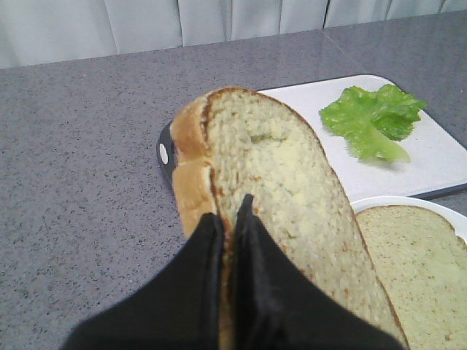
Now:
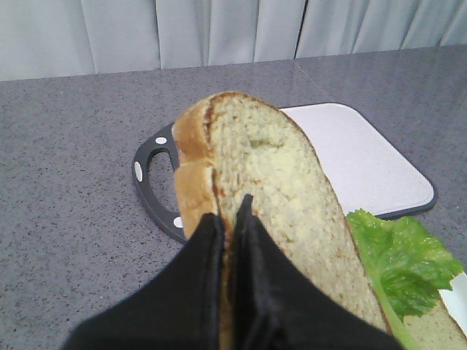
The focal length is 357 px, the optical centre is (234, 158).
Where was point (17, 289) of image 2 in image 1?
[49, 272]
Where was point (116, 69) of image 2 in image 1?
[138, 49]
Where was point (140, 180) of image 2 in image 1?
[165, 162]
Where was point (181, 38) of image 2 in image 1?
[202, 12]
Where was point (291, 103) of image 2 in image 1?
[320, 76]
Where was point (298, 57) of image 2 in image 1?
[326, 26]
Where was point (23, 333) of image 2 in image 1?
[56, 316]
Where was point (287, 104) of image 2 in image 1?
[317, 78]
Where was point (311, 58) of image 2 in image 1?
[341, 27]
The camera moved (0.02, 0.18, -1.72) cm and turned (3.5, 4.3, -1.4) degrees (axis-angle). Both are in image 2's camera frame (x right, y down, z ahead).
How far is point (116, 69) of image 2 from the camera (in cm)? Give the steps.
In image 1: (138, 49)
Lens distortion: small
Corrected for the turn = (138, 49) rotated by (-3.5, -4.3, 1.4) degrees = (113, 68)
Parallax in x = 113 - 116 = -3 px, too small to triangulate
Estimated depth ≈ 64.9 cm
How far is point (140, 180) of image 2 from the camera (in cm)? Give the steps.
In image 1: (165, 162)
Lens distortion: small
Corrected for the turn = (165, 162) rotated by (-3.5, -4.3, 1.4) degrees = (136, 182)
Parallax in x = 136 - 140 = -4 px, too small to triangulate
Estimated depth ≈ 40.8 cm
